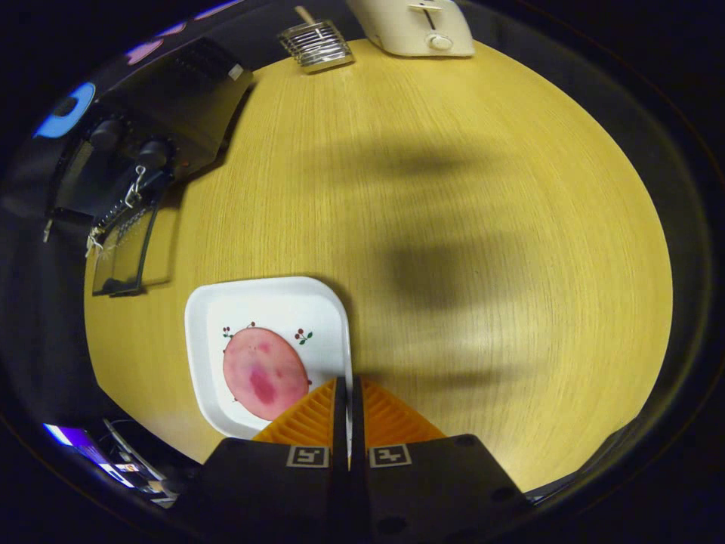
What's the length of the vector from the spot at <260, 401> to the spot at <254, 248>?
1) 66 cm
2) 30 cm
3) 14 cm
-> 3) 14 cm
Work out how far the spot at <254, 248> is from the camera's viewpoint.
1) 29 cm
2) 18 cm
-> 2) 18 cm
please estimate depth for the spot at <428, 351>
1) 14 cm
2) 24 cm
-> 1) 14 cm
Between the white plate seen at <240, 301> and the wooden worktop seen at <465, 189>, what's closest to the camera?
1) the wooden worktop
2) the white plate
-> 1) the wooden worktop
how far is the spot at <426, 245> from the white plate seen at <240, 301> in real life
1) 32 cm
2) 7 cm
3) 15 cm
-> 3) 15 cm
How long would a straight line from the spot at <281, 295> to the wooden worktop seen at <465, 189> be?
1) 15 cm
2) 7 cm
3) 3 cm
-> 1) 15 cm
